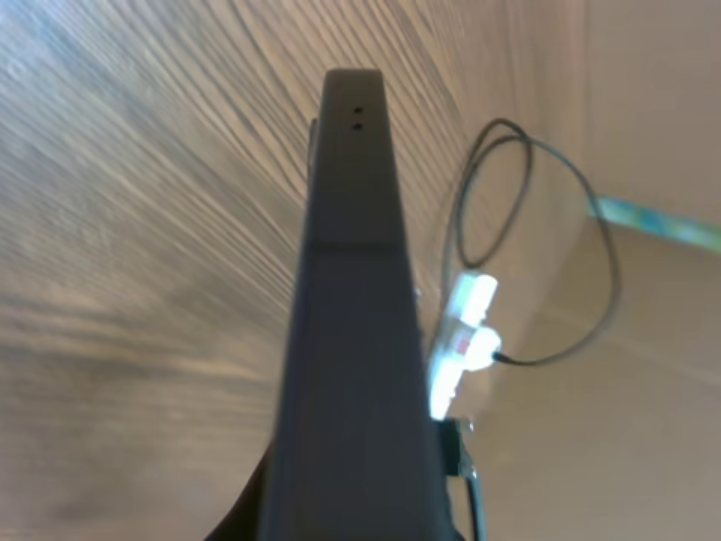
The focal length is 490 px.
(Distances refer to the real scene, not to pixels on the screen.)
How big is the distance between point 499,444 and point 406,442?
891mm

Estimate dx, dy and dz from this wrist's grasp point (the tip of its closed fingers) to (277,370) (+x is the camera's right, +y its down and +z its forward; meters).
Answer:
(-0.055, 0.042, 0.273)

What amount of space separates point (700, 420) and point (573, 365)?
0.189 m

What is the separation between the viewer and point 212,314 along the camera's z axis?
295mm

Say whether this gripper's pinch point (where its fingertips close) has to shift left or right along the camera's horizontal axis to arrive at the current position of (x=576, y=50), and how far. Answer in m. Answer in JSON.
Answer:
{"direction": "right", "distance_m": 0.270}

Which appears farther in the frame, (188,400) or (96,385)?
(188,400)

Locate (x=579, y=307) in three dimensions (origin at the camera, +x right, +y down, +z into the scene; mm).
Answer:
(396, 67, 923)

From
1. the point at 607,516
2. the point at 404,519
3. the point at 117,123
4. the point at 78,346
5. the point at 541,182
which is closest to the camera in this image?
the point at 404,519

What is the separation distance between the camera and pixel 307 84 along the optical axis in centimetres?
28.9

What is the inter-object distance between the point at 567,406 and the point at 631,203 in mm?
371

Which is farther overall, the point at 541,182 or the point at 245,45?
the point at 541,182

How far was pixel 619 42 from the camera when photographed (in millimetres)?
615

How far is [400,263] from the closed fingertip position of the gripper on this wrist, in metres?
0.044

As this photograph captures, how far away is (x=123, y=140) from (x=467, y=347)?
44.0 centimetres

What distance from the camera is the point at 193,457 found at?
0.329m

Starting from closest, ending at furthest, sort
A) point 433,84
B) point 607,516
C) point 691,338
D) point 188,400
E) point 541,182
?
point 188,400 → point 433,84 → point 541,182 → point 607,516 → point 691,338

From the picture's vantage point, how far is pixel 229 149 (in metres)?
0.261

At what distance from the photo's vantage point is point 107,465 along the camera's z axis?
0.271 meters

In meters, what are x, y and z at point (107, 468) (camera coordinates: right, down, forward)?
(-0.148, 0.116, 0.272)

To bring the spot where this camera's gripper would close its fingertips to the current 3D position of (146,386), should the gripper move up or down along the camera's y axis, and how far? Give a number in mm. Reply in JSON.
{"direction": "down", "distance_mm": 34}

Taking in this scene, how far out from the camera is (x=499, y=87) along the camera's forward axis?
1.607 ft

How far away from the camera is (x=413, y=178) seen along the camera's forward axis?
0.423 m

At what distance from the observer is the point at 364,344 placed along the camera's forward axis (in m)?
0.062

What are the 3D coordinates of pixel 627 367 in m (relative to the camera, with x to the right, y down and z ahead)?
(0.445, 0.163, 0.852)

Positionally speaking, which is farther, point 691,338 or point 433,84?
point 691,338

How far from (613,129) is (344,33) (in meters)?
0.596

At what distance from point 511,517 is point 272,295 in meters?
0.684
